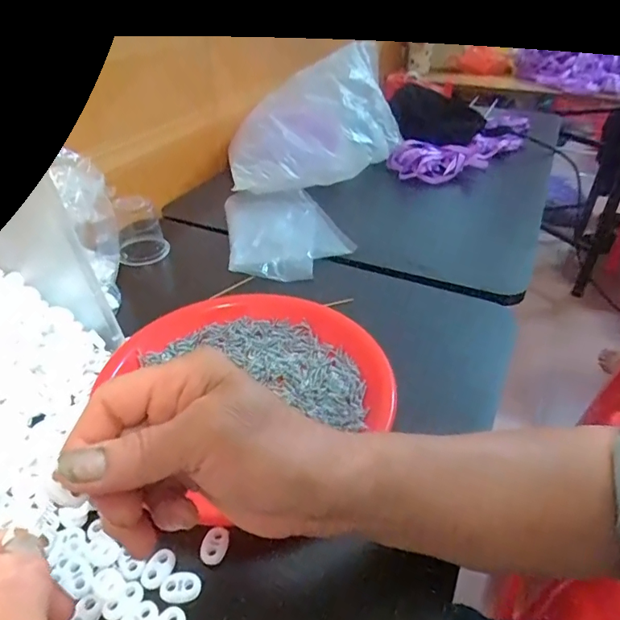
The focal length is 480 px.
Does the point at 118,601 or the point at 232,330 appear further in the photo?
the point at 232,330

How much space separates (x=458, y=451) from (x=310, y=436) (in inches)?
3.81

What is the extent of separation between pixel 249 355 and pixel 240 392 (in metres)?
0.213

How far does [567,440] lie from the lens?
1.018 feet

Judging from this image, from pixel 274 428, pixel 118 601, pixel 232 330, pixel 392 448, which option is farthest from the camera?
pixel 232 330

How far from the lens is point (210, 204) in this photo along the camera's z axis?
78.5 cm

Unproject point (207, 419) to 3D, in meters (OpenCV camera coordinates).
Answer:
(-0.044, 0.047, 0.204)

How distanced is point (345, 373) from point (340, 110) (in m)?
0.457

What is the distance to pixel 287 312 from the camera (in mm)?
465

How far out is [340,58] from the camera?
733 mm

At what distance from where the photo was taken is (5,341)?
379 mm

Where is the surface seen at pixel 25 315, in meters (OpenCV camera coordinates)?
(-0.239, 0.004, 0.401)

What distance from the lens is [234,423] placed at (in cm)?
20.6

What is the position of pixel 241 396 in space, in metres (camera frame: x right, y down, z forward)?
(-0.030, 0.039, 0.213)

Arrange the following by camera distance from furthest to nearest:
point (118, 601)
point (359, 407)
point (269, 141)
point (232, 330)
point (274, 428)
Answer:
point (269, 141)
point (232, 330)
point (359, 407)
point (118, 601)
point (274, 428)

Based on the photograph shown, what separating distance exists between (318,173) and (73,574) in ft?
1.854

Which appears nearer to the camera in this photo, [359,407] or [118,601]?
[118,601]

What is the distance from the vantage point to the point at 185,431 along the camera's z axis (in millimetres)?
203

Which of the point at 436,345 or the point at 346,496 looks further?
the point at 436,345

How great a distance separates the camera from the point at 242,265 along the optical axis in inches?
21.18

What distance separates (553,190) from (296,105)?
1613 mm

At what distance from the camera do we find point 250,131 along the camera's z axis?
67.6cm

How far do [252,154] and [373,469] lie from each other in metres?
0.542
